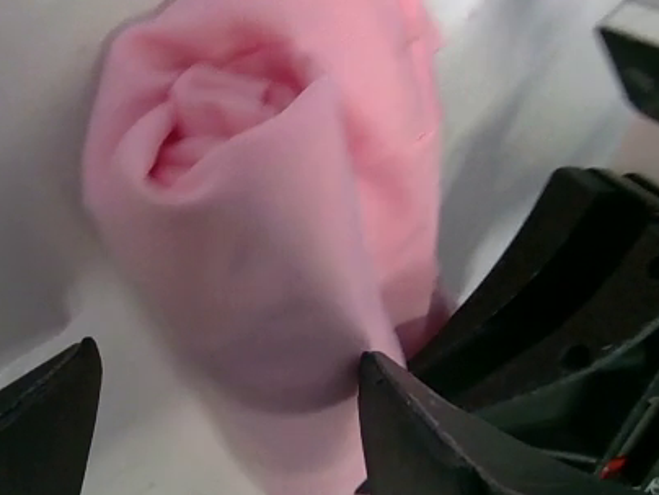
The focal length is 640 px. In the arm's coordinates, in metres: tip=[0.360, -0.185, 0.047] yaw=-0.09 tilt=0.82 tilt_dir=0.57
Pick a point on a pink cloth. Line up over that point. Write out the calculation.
Pink cloth: pixel (261, 160)
Going straight down, the gripper lands at: (210, 350)
Error right in the picture ≈ 0.005 m
Error up in the picture ≈ 0.048 m
Picture right, in the arm's axes = (cos(yaw), sin(yaw)) = (cos(-0.09), sin(-0.09)) = (0.996, -0.090)
Picture up, in the arm's axes = (-sin(yaw), cos(yaw)) = (0.090, 0.996)
Move = error right · picture right + error up · picture up = 0.005 · (0.996, -0.090) + 0.048 · (0.090, 0.996) = (0.009, 0.047) m
Target = tip + move = (0.360, -0.185) + (0.009, 0.047) = (0.369, -0.138) m
Length of the move = √(0.009² + 0.047²) = 0.048 m
Lined up to begin with (within 0.02 m)? 0.048 ≥ 0.02, so no
